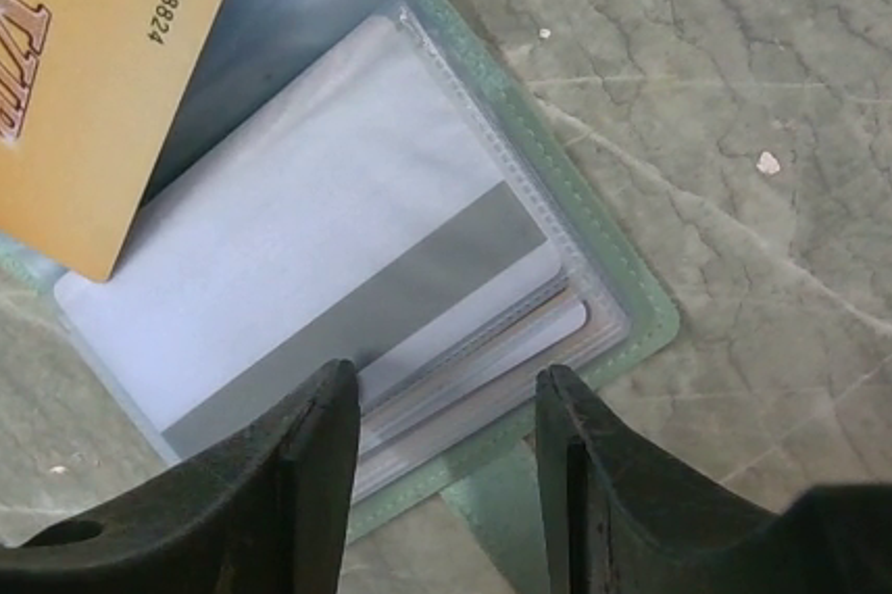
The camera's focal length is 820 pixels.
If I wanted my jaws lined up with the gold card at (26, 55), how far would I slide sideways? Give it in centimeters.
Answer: left by 6.7 cm
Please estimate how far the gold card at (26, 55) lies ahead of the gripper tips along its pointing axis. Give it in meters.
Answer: 0.025 m
